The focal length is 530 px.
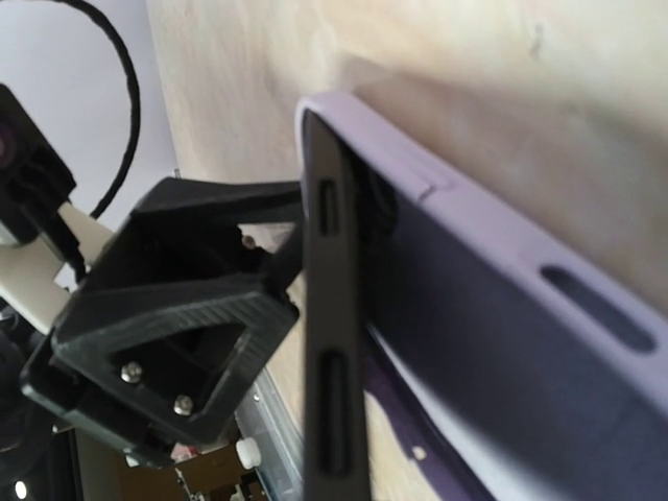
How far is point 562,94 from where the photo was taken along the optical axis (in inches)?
2.75

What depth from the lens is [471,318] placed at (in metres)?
0.100

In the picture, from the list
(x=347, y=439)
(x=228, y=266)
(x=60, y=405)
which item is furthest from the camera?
(x=228, y=266)

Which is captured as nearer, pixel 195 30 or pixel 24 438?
pixel 24 438

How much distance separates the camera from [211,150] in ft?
1.215

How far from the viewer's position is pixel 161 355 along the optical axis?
0.547 feet

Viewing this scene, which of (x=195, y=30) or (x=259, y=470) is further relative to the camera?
(x=259, y=470)

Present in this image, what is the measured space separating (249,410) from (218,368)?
1.640ft

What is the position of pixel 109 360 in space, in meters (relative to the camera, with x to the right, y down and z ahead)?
(-0.067, 0.034, 0.154)

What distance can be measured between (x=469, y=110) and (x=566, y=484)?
69 mm

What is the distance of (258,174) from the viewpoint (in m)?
0.254

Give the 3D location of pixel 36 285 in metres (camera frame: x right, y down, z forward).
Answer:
(-0.109, 0.013, 0.182)

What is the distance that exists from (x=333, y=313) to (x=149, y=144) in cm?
63.2

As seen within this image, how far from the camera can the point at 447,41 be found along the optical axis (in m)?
0.090

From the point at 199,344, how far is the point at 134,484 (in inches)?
230.91

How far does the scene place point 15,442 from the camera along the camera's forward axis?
0.699 feet

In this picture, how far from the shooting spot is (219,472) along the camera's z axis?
524.4 centimetres

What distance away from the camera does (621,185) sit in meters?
0.065

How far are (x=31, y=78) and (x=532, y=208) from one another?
24.35 inches

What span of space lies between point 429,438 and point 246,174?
7.51 inches

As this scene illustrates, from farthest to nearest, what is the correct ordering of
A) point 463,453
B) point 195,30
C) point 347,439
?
1. point 195,30
2. point 463,453
3. point 347,439

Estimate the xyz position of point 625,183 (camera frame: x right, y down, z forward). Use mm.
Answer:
(39, -9, 64)
